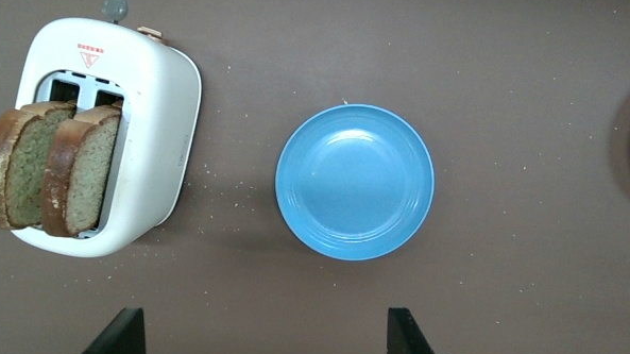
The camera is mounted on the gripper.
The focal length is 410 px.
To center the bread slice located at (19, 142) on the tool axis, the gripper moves 20.1 centimeters to the left and 6.3 centimeters up.
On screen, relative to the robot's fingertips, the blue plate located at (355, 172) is higher.
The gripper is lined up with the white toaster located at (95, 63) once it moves 16.7 centimeters to the left and 13.1 centimeters up.
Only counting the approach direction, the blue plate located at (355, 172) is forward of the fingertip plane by 36.6 centimeters.
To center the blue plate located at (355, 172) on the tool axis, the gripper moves 8.8 centimeters to the right and 1.5 centimeters up.
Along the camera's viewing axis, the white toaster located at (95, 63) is 36.5 centimeters out.
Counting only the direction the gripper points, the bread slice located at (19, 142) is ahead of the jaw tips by 15.5 centimeters.
